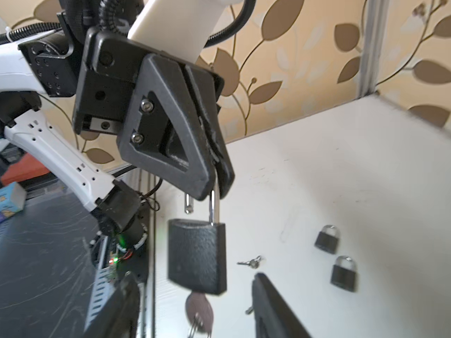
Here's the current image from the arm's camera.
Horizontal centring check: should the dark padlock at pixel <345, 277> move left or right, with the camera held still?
Left.

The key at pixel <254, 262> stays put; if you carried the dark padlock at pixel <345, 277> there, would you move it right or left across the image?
Left.

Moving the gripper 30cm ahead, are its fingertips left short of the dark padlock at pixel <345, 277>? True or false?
False.

